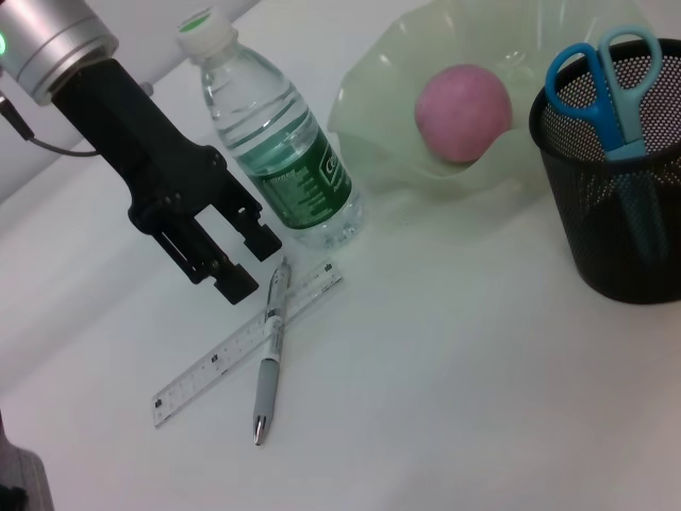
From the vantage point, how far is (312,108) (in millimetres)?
613

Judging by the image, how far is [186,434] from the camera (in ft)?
1.362

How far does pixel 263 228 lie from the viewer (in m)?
0.451

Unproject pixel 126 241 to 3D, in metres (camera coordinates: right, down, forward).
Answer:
(-0.208, -0.015, 0.607)

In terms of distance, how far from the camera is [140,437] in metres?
0.431

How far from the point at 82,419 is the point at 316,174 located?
0.808 ft

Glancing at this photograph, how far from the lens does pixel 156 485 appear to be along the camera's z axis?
15.69 inches

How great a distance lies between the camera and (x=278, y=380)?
1.344 feet

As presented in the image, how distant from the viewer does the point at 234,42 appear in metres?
0.379

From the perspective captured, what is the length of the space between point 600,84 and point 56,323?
476mm

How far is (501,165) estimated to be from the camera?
40.1 cm

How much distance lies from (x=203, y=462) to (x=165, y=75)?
0.594 m

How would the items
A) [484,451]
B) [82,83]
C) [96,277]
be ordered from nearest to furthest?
[484,451] < [82,83] < [96,277]

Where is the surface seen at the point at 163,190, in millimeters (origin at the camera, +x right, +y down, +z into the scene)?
(-106, -38, 370)

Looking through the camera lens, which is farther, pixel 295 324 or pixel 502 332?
pixel 295 324

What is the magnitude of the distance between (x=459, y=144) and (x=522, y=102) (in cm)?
7.7

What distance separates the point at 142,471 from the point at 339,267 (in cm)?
18.3

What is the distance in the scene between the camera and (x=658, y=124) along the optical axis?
314 mm

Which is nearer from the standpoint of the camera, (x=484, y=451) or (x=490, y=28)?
(x=484, y=451)

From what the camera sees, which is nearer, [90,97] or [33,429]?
[90,97]

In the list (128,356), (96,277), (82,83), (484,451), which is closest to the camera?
(484,451)

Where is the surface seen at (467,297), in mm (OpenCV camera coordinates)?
(72, 24, 386)

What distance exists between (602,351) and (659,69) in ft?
0.449
